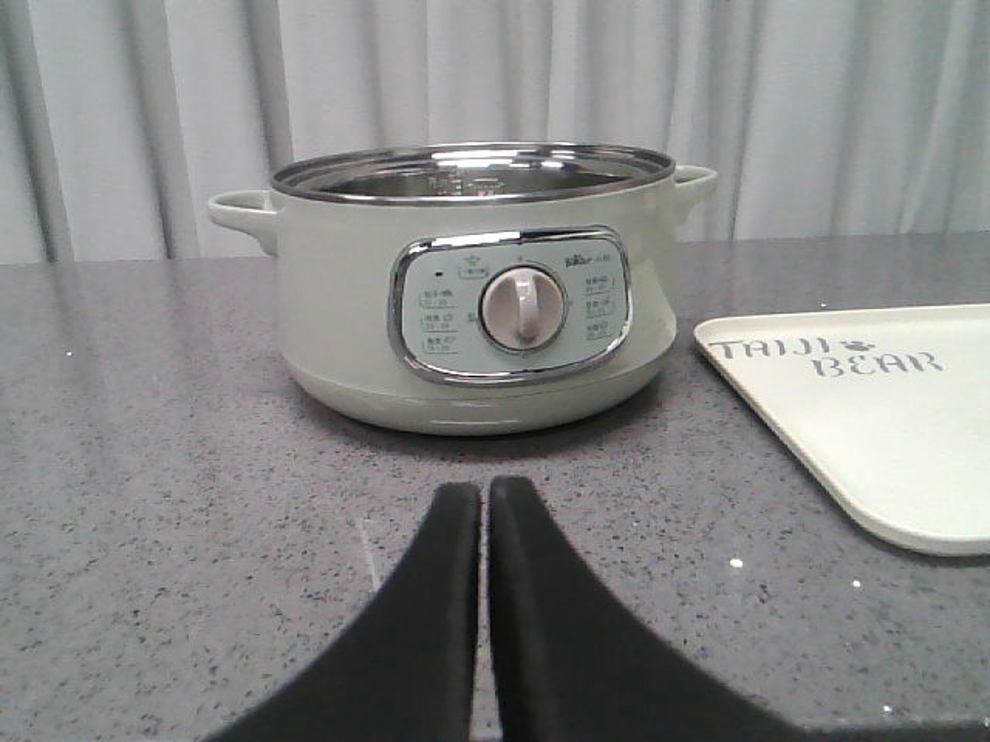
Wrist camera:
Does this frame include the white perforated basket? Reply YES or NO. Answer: NO.
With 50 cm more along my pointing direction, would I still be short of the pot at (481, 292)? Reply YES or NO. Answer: NO.
